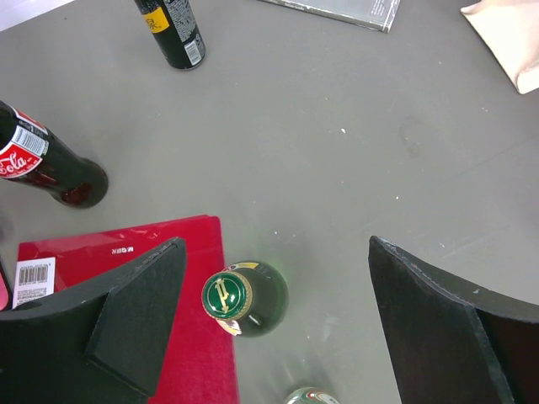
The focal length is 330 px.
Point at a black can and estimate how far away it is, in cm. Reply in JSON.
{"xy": [169, 18], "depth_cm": 37.1}
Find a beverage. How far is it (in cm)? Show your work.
Position in the image: (36, 160)
Opposite edges: (33, 186), (57, 138)
Apparent size = sqrt((57 - 33)**2 + (186 - 138)**2) = 54 px
True size ~ 5.3 cm
Depth = focal length * true size / apparent size = 330 * 5.3 / 54 = 32.4 cm
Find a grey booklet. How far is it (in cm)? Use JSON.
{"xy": [375, 14], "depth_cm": 45.6}
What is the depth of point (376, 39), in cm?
45.3
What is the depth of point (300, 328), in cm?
34.9
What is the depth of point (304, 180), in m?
0.398
